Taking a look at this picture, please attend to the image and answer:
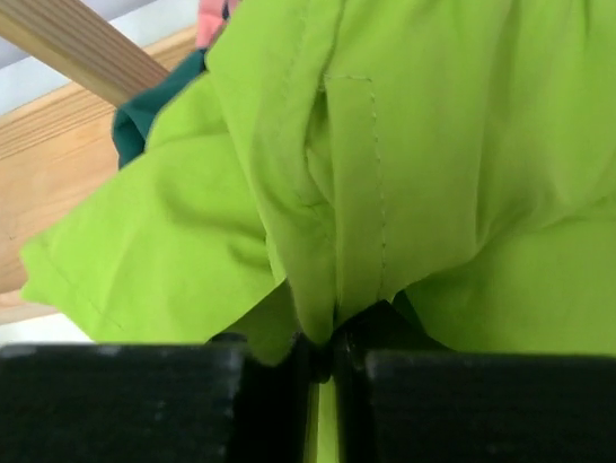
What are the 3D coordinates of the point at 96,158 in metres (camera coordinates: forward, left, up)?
(0.564, 0.267, 0.094)

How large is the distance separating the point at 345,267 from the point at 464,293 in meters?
0.058

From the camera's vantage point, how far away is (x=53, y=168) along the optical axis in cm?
59.6

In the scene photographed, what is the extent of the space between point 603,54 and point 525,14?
0.028m

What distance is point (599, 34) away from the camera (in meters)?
0.128

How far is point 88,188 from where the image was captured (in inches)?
22.00

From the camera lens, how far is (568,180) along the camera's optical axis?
128 mm

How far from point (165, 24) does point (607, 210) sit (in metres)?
0.588

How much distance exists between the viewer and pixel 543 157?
0.126 meters

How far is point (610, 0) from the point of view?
0.127m

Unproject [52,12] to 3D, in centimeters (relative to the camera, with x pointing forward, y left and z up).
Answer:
(24.3, 13.8, 11.8)

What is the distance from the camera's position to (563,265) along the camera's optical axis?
0.452 ft

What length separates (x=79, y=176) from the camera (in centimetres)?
57.2

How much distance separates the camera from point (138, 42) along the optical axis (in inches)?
23.87

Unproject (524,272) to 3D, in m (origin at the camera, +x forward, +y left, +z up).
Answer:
(0.139, -0.070, -0.013)
